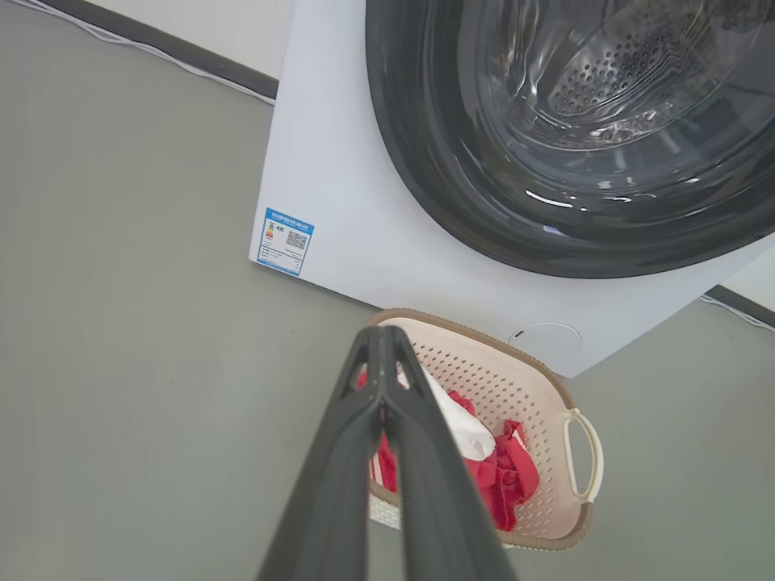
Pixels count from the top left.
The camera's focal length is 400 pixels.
**To get the blue-edged sticker over to the washing machine seen at (546,158), would it have to go right or left in the image?**
Right.

**The white loop handle is the destination. Which way should the blue-edged sticker be pushed: left or right?**
Right.

**Would a person carrying the laundry basket seen at (513,390) over to the blue-edged sticker have to move it toward the right or the left side of the photo?**
Left.

